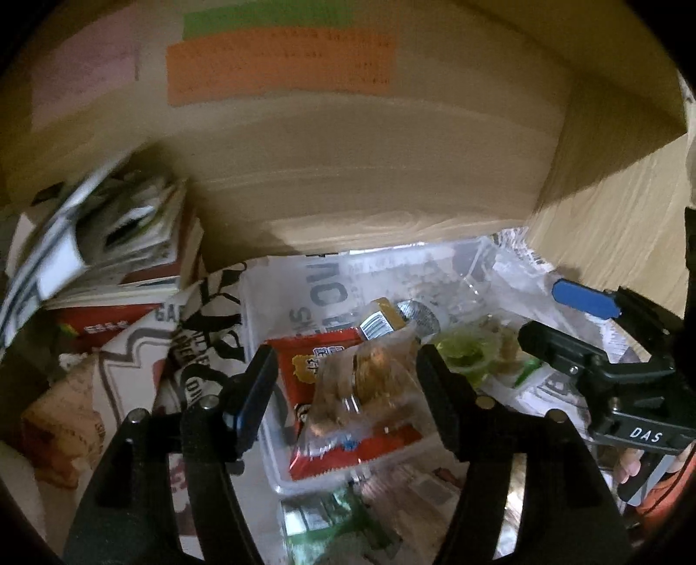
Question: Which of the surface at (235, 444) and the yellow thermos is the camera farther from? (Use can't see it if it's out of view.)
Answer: can't see it

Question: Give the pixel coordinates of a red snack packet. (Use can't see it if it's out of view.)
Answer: (313, 361)

